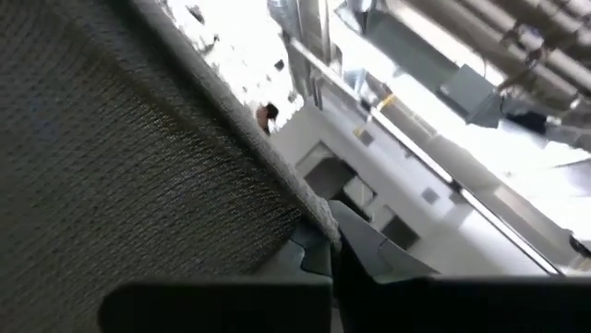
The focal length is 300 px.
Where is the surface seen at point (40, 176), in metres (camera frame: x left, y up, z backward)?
(0.085, -0.004, -0.100)

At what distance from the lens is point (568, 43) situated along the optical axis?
2150 mm

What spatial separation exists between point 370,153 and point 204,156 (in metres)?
4.24

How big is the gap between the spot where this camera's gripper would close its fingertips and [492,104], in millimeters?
3034

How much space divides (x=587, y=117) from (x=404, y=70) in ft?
4.63

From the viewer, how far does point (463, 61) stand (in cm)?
267.5

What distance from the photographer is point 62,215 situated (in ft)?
0.33

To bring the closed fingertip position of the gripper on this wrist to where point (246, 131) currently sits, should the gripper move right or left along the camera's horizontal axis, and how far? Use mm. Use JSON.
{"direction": "left", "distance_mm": 25}

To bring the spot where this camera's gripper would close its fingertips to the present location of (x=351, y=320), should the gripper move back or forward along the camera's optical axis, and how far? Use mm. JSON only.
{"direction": "back", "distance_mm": 37}

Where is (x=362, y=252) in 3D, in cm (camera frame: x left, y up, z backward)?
(-1.6, -2.0, -6.9)

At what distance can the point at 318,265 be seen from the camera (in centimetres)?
6.3

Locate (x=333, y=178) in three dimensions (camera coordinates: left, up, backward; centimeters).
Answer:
(-49.6, -16.2, -379.0)

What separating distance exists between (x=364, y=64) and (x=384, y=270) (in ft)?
11.87

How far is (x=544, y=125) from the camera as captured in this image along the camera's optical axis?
2374 millimetres

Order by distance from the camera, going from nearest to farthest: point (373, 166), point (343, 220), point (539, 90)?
point (343, 220), point (539, 90), point (373, 166)

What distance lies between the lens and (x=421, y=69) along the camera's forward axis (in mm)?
2746

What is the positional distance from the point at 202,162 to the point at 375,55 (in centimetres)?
316.4

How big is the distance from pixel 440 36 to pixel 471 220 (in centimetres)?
241.6

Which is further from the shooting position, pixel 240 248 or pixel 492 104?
pixel 492 104

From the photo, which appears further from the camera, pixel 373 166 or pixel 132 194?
pixel 373 166

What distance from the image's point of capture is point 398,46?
279.8cm

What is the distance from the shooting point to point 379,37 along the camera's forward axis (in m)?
2.83

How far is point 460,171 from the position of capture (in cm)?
360.2

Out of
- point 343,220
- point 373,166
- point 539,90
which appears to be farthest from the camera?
point 373,166

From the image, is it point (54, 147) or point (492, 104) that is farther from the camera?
point (492, 104)

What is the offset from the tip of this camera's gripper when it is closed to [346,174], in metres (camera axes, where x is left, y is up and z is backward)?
(-0.646, -0.096, -3.661)

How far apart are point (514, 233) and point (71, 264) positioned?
14.415ft
